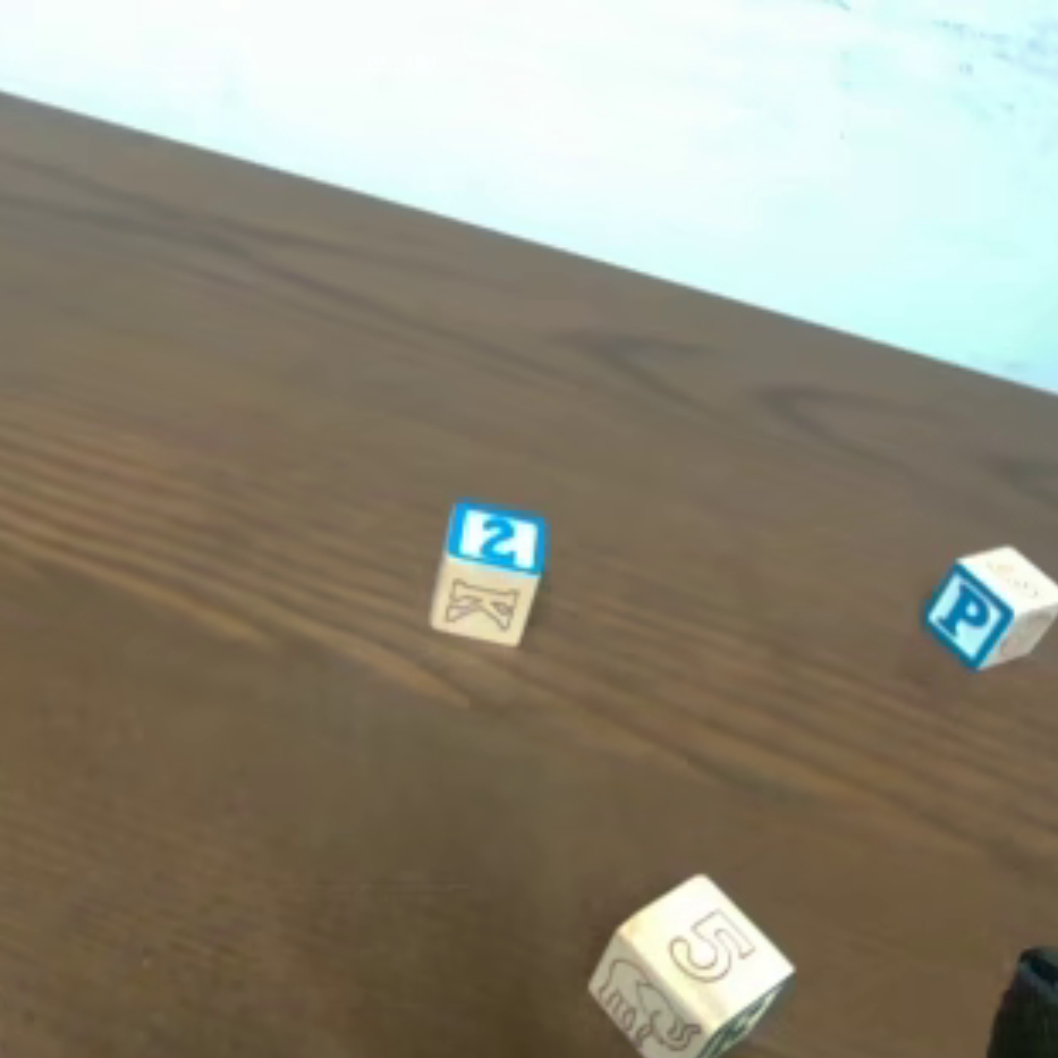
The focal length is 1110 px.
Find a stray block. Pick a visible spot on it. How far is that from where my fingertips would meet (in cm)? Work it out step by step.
Where the fingertips would meet: pixel (467, 1005), depth: about 9.5 cm
Stray block: pixel (494, 539), depth: about 33.5 cm
Forward = object depth - fingertip depth = 33.5 - 9.5 = 24.0 cm
Right of the fingertips: about 0.6 cm
Down from the fingertips: about -5.6 cm
Straight-line distance = sqrt(forward^2 + right^2 + down^2) = sqrt(24.0^2 + 0.6^2 + (-5.6)^2) = 24.7 cm
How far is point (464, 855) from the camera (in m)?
0.287
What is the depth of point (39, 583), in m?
0.328
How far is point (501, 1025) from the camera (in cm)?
25.3
